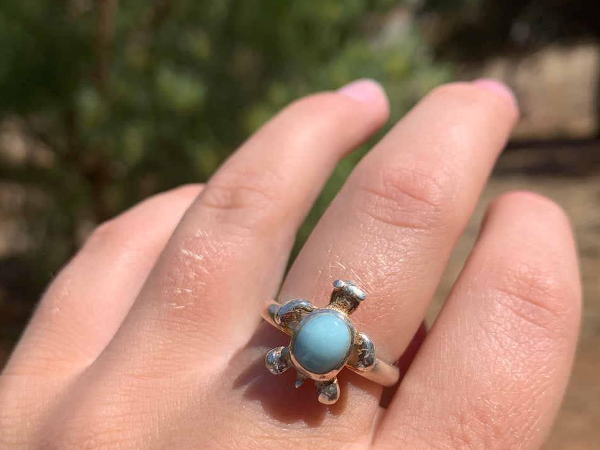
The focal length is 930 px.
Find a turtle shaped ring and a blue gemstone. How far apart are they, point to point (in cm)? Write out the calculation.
Turtle shaped ring: pixel (325, 342), depth: about 12.7 cm
Blue gemstone: pixel (321, 342), depth: about 12.7 cm
Offset across the image: about 0.0 cm
Depth offset = 12.7 - 12.7 = 0.0 cm
Total distance = sqrt(offset across the image^2 + depth offset^2) = sqrt(0.0^2 + 0.0^2) = 0.0 cm
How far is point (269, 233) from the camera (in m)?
0.16
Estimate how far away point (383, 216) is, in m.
0.14
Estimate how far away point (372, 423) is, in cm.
13.7
